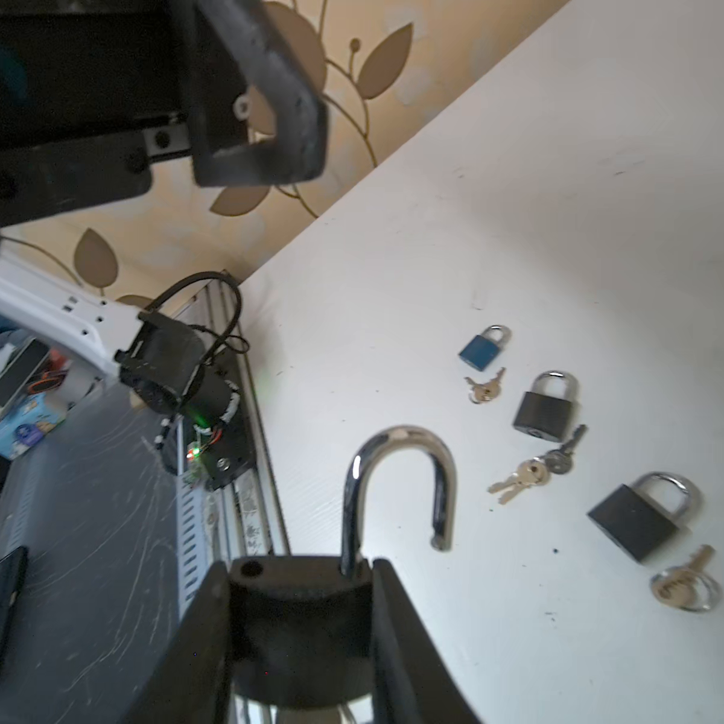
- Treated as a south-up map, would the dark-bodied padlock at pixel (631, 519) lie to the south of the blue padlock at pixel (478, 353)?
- No.
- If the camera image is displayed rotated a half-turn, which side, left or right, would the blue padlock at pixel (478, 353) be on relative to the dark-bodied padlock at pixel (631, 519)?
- Right.
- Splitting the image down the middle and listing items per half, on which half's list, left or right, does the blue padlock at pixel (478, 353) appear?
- Right.
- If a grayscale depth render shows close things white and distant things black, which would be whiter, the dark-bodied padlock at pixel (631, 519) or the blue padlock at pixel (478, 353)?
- The dark-bodied padlock.
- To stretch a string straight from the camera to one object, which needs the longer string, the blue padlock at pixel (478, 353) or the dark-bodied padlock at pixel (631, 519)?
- The blue padlock.
